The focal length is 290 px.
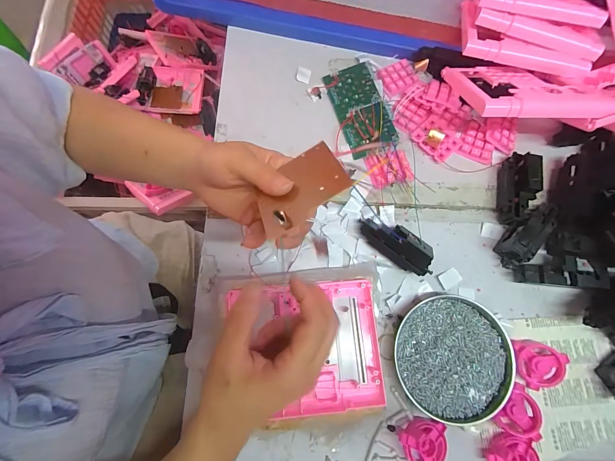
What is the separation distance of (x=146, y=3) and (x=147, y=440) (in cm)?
131.3

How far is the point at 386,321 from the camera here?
37.0 centimetres

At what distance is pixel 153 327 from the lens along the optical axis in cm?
29.8

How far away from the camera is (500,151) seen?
41.9cm

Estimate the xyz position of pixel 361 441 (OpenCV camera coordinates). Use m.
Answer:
(0.061, 0.241, 0.337)

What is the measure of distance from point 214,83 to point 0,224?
2.363 feet

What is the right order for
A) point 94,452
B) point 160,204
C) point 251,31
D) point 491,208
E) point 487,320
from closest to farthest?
point 94,452 < point 487,320 < point 491,208 < point 251,31 < point 160,204

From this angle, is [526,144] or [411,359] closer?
[411,359]

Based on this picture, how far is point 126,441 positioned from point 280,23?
2.022 ft

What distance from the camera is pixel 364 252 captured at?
38.3 cm

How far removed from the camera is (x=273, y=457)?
33.1 centimetres

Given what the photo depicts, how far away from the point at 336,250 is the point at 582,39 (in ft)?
1.411

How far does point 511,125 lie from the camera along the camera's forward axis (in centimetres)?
42.5

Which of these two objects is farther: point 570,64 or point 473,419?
point 570,64

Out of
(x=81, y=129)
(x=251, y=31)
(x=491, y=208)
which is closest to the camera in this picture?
(x=81, y=129)

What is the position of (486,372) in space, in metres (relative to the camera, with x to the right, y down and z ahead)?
(0.207, 0.164, 0.342)

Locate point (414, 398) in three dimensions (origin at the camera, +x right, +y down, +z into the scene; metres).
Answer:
(0.120, 0.188, 0.331)

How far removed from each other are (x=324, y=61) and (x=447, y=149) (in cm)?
23.1

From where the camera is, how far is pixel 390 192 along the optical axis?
0.399 metres

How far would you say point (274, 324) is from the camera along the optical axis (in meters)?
0.252

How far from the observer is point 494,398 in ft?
1.113

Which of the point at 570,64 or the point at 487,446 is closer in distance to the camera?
the point at 487,446

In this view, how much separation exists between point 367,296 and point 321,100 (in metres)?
0.292
